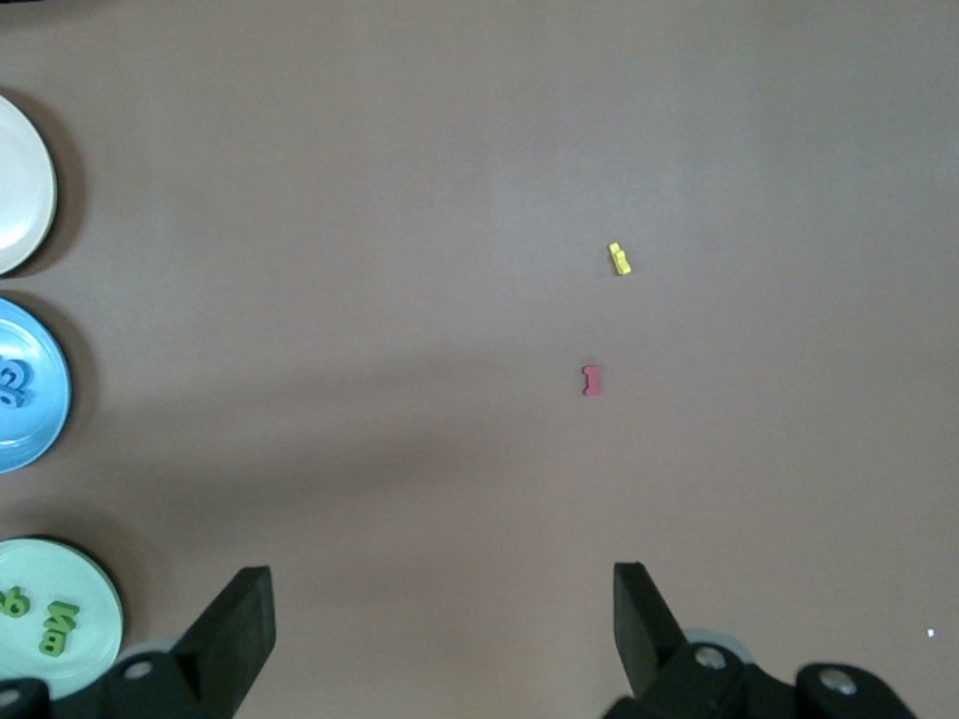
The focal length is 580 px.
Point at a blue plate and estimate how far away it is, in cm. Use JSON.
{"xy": [35, 375], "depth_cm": 62.7}
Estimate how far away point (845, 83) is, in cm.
57.5
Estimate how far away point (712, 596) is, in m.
0.652
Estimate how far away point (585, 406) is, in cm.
62.5
